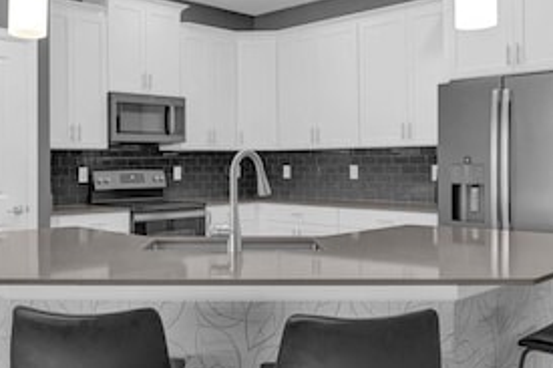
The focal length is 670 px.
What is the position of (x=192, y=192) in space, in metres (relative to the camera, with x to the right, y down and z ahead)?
(-0.79, 0.07, 6.09)

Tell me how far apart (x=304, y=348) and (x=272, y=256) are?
58cm

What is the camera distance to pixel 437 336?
5.94ft

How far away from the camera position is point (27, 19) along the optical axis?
208 centimetres

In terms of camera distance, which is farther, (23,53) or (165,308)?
(23,53)

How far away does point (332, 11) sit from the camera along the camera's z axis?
6.06m

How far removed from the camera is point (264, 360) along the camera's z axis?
2208 millimetres

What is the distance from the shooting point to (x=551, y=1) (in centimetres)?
428

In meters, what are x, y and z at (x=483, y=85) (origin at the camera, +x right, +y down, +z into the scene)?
(1.29, -0.63, 4.35)

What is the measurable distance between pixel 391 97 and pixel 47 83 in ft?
8.71

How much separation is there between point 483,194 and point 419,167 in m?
1.37

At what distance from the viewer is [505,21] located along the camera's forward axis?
14.7 feet

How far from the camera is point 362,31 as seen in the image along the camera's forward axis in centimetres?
554

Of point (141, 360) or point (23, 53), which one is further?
point (23, 53)

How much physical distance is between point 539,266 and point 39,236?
6.39ft

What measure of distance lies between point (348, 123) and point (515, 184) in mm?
1779

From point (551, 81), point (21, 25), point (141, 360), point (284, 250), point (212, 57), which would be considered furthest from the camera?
point (212, 57)

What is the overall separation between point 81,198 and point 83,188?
0.27 ft

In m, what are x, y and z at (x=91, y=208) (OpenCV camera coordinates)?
(-1.36, 0.18, 4.79)

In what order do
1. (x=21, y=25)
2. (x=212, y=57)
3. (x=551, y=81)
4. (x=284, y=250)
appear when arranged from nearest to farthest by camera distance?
(x=21, y=25) < (x=284, y=250) < (x=551, y=81) < (x=212, y=57)

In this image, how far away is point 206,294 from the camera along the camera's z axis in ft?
7.06

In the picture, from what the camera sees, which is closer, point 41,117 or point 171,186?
point 41,117

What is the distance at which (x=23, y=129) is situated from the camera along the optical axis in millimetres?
4101
